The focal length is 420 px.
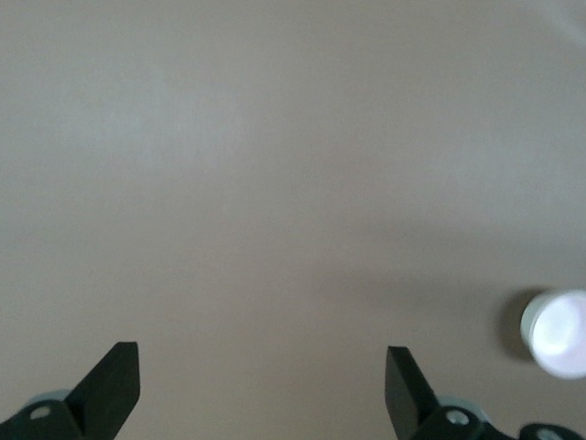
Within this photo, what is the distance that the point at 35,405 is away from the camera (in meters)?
0.11

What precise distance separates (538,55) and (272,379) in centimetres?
62.0

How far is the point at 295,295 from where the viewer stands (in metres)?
0.63

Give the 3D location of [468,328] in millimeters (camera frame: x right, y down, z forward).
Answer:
(267, 166, 643)

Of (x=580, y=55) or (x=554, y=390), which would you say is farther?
(x=554, y=390)

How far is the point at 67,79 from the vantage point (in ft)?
1.95

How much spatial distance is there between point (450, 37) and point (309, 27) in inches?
7.98

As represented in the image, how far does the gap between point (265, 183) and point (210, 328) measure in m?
0.23

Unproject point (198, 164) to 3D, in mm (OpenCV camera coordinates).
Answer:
(-138, -82, 611)

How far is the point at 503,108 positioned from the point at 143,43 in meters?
0.53

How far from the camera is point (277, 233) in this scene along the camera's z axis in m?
0.62

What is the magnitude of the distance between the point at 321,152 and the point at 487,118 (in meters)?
0.25

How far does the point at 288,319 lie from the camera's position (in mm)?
638

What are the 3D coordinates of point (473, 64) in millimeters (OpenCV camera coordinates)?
(261, -224, 600)

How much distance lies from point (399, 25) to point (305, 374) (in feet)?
1.75

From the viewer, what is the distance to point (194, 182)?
24.18 inches

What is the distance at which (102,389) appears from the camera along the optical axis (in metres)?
0.12

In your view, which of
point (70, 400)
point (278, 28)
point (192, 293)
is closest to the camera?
point (70, 400)

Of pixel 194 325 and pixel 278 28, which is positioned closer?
pixel 278 28

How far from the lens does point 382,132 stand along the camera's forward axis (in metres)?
0.61

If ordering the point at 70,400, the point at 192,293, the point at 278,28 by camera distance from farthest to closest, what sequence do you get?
the point at 192,293
the point at 278,28
the point at 70,400

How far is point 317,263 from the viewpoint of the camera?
2.064 ft

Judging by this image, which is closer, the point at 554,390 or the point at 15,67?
the point at 15,67
